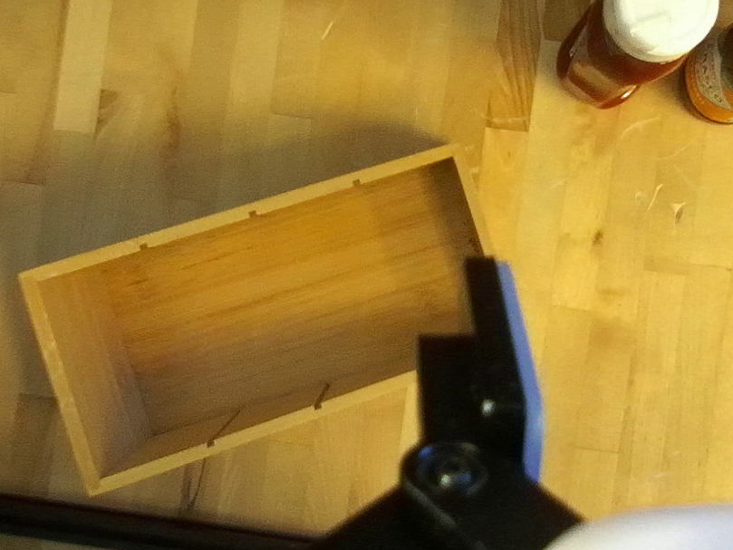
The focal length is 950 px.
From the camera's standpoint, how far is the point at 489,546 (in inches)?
3.80

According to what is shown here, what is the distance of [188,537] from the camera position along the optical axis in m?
0.62

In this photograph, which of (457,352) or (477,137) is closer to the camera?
(457,352)

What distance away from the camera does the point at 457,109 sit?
61.1 centimetres

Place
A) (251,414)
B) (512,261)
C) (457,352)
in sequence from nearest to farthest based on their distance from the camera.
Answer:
1. (457,352)
2. (251,414)
3. (512,261)

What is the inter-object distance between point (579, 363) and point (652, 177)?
5.09 inches

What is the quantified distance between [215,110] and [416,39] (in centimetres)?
13.9

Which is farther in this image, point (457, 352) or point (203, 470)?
point (203, 470)

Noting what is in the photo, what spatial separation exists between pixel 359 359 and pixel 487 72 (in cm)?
20.3

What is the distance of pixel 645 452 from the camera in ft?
2.02

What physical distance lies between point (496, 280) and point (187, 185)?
51.1 cm

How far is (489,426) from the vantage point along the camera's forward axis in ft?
0.36

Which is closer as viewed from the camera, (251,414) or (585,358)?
(251,414)

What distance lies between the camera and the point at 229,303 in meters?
0.62

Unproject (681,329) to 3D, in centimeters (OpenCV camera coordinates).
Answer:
(20.3, 3.5, 61.0)

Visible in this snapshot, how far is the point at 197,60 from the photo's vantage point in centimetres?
61.9

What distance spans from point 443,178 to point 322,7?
0.455 feet

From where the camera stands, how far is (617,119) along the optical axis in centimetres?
60.5

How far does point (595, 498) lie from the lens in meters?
0.62

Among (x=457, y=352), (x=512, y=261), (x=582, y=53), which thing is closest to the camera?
(x=457, y=352)

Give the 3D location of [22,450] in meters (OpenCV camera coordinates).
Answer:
(-0.227, 0.115, 0.641)

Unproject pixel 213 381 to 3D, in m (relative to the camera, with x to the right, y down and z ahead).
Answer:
(-0.098, 0.068, 0.621)

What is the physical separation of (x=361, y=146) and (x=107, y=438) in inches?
9.33
